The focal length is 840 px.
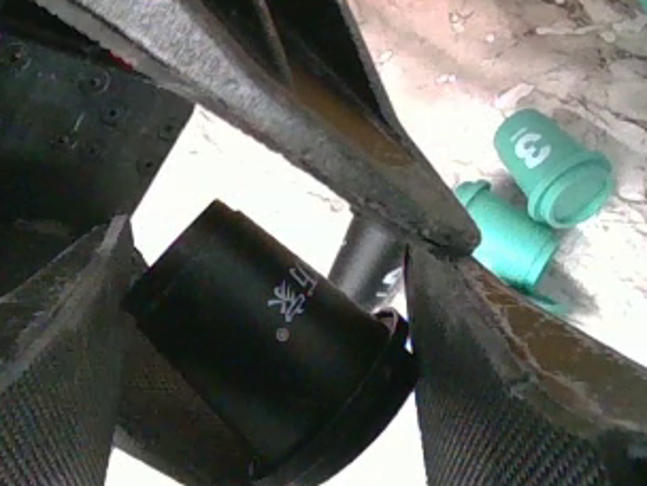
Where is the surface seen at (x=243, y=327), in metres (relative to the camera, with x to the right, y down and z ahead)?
(-0.013, 0.013, 0.132)

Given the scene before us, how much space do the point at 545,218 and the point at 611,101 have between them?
64 mm

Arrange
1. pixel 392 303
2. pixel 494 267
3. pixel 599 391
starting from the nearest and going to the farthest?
pixel 599 391 < pixel 494 267 < pixel 392 303

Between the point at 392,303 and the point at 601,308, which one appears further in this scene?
the point at 392,303

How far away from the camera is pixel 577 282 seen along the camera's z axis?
1.118 ft

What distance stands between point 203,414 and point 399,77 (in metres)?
0.27

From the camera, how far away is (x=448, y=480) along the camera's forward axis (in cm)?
11.5

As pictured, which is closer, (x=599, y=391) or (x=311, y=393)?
(x=599, y=391)

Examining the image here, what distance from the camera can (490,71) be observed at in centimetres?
37.5

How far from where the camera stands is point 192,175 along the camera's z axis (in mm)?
433

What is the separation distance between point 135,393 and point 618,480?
0.357 feet

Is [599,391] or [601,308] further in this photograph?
[601,308]

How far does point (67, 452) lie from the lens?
0.347 feet

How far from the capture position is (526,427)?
0.08 m

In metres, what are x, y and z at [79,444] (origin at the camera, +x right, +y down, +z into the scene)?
(-0.032, 0.026, 0.112)

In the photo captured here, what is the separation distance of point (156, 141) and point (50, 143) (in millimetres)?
22

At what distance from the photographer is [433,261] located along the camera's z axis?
0.12 m

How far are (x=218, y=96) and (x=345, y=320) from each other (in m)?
0.04

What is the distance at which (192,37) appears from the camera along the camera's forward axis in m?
0.11

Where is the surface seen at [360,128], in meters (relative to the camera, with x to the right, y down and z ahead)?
(0.006, -0.018, 0.131)

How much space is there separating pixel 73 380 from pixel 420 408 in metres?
0.06

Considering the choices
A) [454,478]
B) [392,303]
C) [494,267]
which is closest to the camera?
[454,478]

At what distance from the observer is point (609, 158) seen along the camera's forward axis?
1.133 ft
